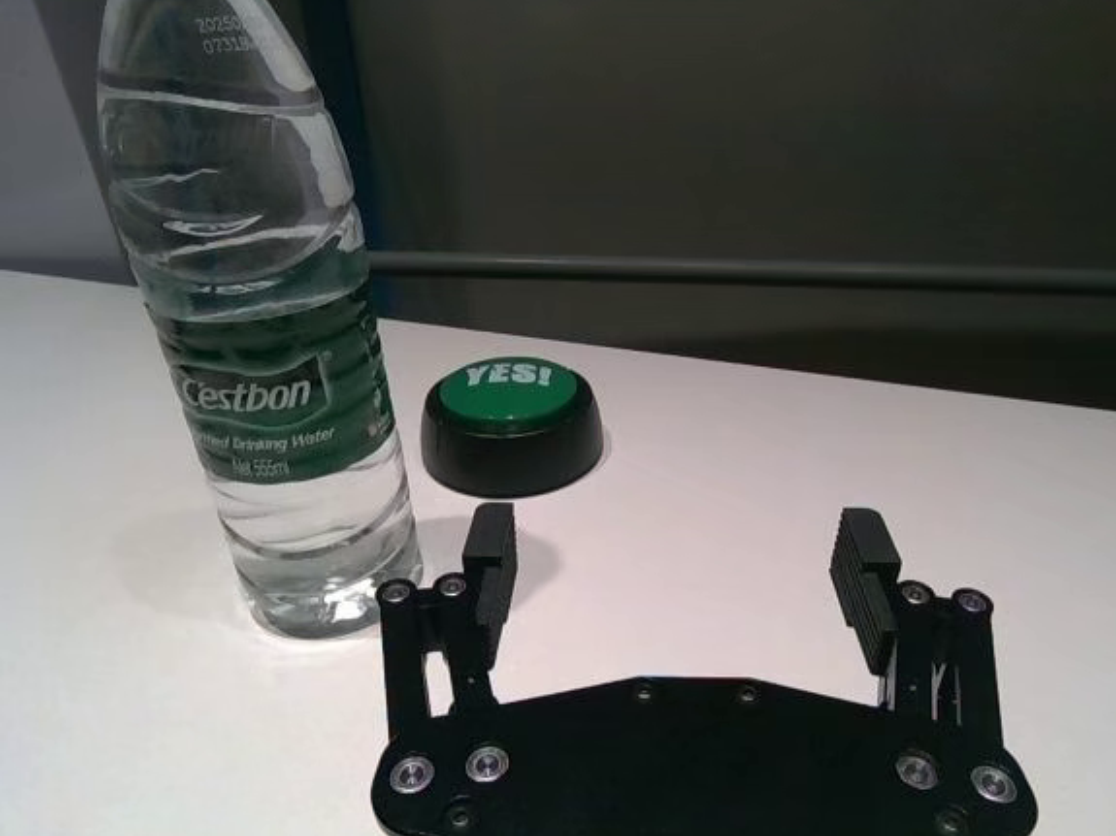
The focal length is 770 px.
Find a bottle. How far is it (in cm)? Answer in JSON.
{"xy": [255, 348], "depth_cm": 20.9}
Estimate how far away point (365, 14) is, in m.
0.827
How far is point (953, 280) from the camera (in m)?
0.693
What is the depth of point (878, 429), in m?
0.396
